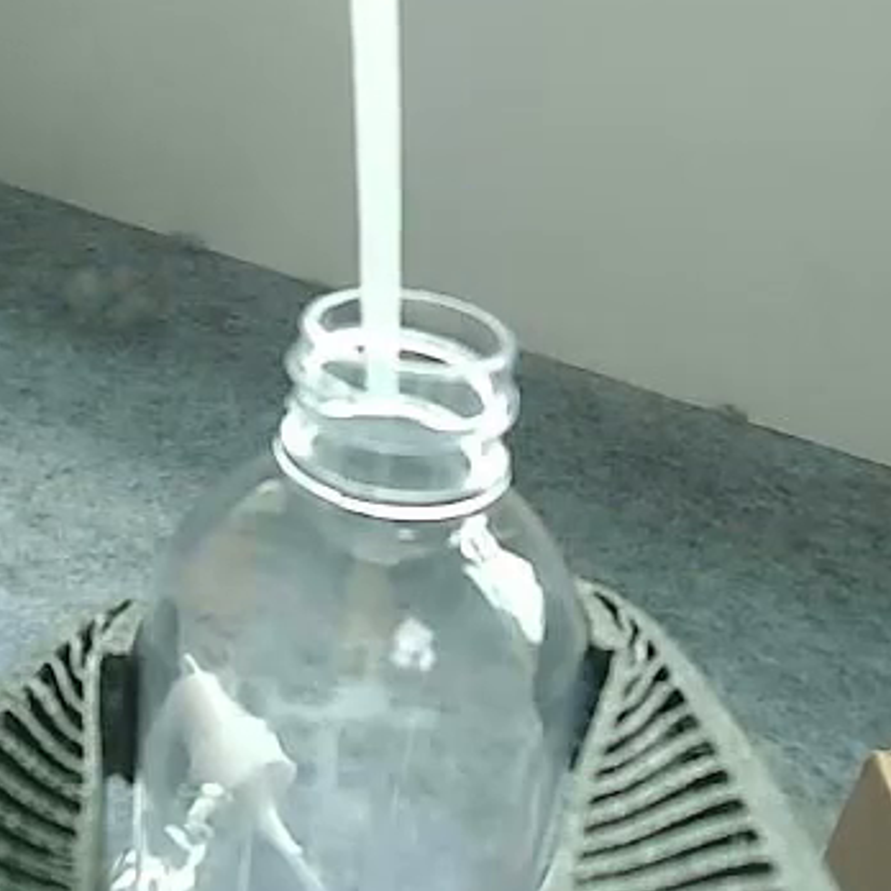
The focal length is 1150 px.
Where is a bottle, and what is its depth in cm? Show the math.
Pixel: (364, 638)
Edges: (139, 644), (582, 663)
Size in the image = √((582 − 139)² + (663 − 644)²) = 443 px
Physical size ≈ 4.3 cm
Depth = focal length × physical size / size in the image = 1150 × 4.3 / 443 = 11.2 cm
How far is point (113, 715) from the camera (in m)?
0.109
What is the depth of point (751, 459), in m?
0.432
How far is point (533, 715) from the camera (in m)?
0.109
